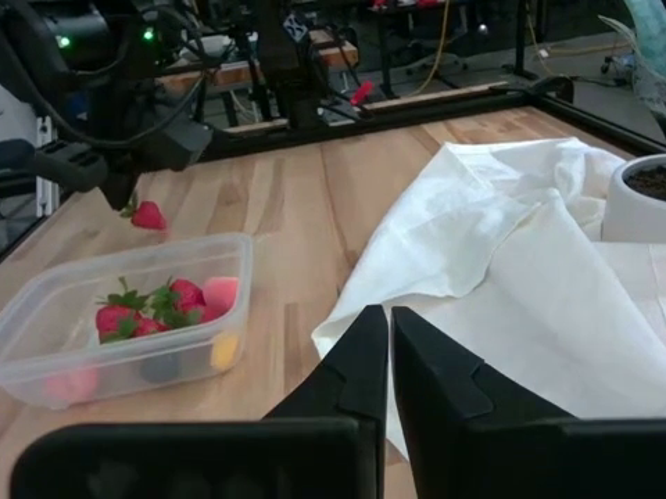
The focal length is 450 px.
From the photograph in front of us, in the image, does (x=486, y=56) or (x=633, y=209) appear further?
(x=486, y=56)

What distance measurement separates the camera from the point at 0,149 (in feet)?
8.054

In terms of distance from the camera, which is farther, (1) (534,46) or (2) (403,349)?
(1) (534,46)

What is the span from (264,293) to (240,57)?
1.529 metres

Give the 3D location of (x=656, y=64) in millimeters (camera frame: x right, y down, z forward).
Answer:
(190, -109, 252)

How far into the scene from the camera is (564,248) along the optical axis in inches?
11.09

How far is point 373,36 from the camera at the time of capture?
404.2cm

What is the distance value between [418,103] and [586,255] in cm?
57.1

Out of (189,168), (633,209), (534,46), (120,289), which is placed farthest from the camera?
(534,46)

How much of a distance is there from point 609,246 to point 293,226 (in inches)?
12.00

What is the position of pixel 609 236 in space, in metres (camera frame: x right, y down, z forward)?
(0.198, -0.009, 0.312)

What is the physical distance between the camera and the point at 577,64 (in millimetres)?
4101

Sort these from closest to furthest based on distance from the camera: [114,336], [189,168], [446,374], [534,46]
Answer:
1. [446,374]
2. [114,336]
3. [189,168]
4. [534,46]

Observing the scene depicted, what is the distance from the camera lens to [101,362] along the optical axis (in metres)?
0.271

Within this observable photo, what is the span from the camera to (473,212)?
39.5 centimetres

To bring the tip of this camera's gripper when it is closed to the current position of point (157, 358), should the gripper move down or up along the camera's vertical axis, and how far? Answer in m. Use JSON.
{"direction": "down", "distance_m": 0.049}

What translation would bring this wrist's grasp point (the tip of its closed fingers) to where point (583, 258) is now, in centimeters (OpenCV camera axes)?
(13.8, -1.3, 16.0)

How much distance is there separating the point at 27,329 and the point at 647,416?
387mm

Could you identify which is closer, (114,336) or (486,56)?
(114,336)

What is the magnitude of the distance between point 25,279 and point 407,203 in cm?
40.3

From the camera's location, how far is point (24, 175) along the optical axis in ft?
2.444

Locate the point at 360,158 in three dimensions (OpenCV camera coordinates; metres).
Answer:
(0.039, -0.127, 0.632)

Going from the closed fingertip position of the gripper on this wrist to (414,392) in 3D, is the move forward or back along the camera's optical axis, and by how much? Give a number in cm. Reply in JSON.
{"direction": "back", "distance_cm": 2.5}

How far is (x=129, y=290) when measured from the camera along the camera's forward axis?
37.7cm

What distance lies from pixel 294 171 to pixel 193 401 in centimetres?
39.5

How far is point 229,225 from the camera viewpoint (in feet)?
1.697

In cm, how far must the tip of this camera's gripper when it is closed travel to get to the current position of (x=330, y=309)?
24.7
